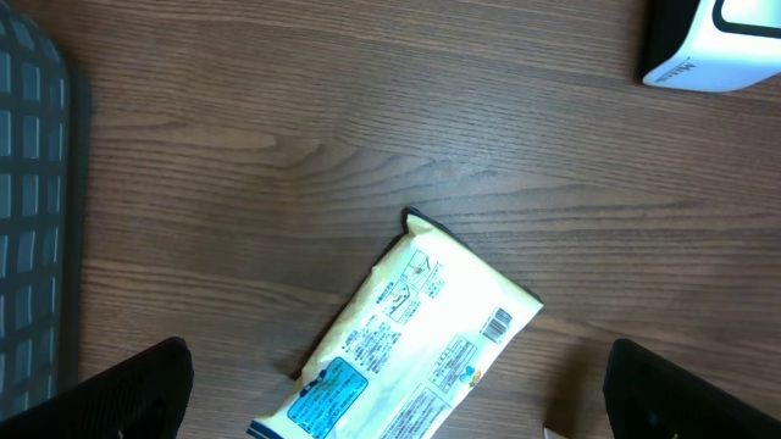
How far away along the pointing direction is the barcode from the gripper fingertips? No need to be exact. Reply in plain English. Depth-wise, along the approach, the barcode lies in front of the fingers by 171 mm.
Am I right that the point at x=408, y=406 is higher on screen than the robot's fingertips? No.
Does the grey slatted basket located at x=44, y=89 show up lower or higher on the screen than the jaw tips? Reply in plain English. The grey slatted basket located at x=44, y=89 is higher in the picture.
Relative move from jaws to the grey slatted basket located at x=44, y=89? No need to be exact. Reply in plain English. Expressed in the hand's own frame, the displacement to the grey slatted basket is 225 mm left, 37 mm up and 195 mm forward.
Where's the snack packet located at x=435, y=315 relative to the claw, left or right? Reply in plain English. Relative to my fingers, the snack packet is on my right.
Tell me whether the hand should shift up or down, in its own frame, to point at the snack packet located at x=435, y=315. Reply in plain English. In the tool frame, the vertical direction toward the snack packet located at x=435, y=315 is down.
